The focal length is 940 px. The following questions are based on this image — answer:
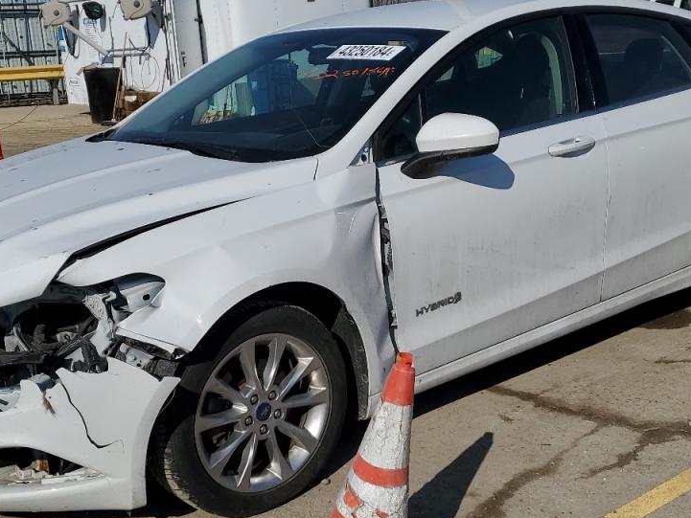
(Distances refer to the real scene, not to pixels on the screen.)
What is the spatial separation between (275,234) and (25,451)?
1.06 metres

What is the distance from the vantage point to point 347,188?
3.35 meters

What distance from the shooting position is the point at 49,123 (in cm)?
1865

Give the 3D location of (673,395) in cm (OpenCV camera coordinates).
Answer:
(143, 60, 414)

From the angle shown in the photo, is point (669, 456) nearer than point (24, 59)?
Yes

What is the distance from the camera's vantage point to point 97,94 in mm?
17245

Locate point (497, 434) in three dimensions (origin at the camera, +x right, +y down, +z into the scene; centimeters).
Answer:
(62, 72, 386)

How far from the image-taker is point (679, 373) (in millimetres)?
4370

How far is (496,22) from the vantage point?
4008mm

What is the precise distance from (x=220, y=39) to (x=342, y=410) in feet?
40.8

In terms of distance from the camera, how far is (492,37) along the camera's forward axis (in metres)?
3.98

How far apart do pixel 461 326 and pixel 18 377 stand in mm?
1685

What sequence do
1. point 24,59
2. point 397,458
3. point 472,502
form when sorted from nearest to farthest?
point 397,458 → point 472,502 → point 24,59

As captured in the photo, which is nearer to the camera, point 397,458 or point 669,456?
point 397,458

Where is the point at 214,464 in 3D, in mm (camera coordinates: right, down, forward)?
(-432, 678, 3090)

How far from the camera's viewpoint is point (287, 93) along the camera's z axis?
4099 mm

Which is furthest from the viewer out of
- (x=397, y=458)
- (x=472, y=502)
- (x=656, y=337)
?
(x=656, y=337)

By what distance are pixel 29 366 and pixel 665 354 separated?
121 inches

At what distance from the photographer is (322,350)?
129 inches

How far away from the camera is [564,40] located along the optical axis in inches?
167

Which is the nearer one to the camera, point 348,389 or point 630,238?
point 348,389

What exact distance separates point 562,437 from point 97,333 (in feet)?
6.36

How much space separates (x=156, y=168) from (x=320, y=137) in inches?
24.6
